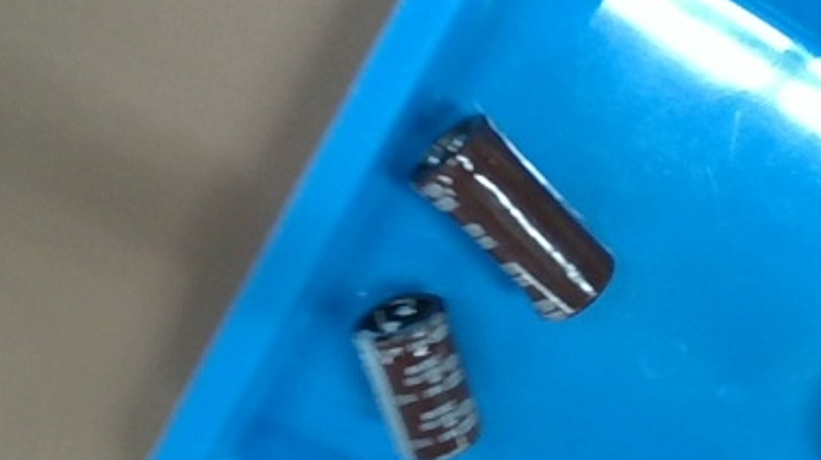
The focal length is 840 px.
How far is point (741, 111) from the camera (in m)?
0.257
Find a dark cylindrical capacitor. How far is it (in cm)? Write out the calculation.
Pixel: (474, 176)
Endpoints: (438, 140), (594, 298)
Span in the image = √((594 − 438)² + (298 − 140)²) = 222 px
True span ≈ 6.4 cm
Distance = focal length × true span / span in the image = 840 × 6.4 / 222 = 24.2 cm
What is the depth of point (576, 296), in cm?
24.4
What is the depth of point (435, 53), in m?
0.218
